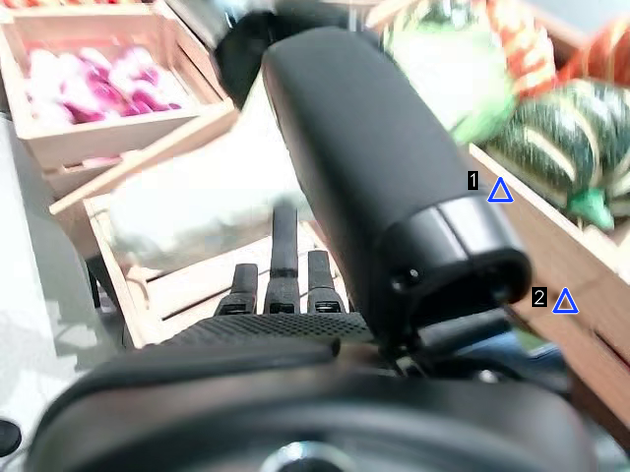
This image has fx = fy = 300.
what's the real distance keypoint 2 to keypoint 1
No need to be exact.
10 centimeters

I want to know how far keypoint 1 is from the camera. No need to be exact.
25 centimeters

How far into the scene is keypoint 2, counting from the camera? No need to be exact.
24 centimeters

